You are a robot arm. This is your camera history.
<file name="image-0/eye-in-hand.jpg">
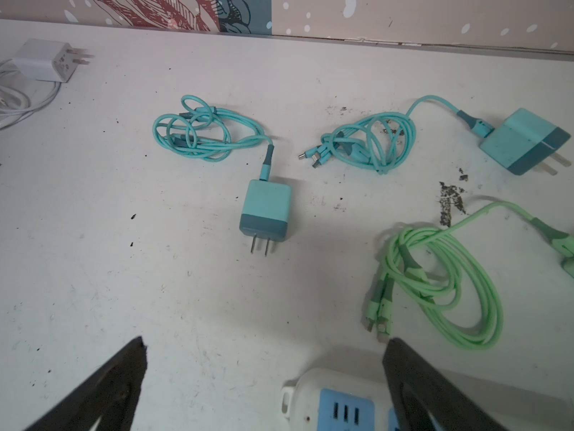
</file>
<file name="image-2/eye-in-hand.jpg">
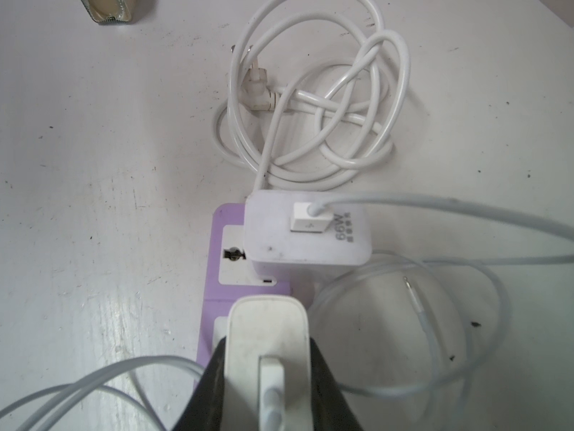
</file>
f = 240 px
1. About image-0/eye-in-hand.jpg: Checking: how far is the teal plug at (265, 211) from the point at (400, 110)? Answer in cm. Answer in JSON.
{"result_cm": 20.9}
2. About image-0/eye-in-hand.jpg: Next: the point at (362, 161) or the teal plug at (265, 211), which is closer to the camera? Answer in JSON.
{"result": "teal plug at (265, 211)"}
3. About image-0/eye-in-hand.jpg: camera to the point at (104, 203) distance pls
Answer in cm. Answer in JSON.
{"result_cm": 23.8}
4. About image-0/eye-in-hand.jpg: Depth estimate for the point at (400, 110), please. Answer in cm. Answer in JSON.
{"result_cm": 29.8}
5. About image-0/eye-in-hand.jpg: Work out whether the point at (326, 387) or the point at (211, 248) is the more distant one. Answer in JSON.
{"result": "point at (211, 248)"}
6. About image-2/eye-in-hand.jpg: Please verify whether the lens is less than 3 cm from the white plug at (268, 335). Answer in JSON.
{"result": false}
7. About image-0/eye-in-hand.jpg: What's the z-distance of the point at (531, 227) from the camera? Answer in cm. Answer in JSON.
{"result_cm": 24.2}
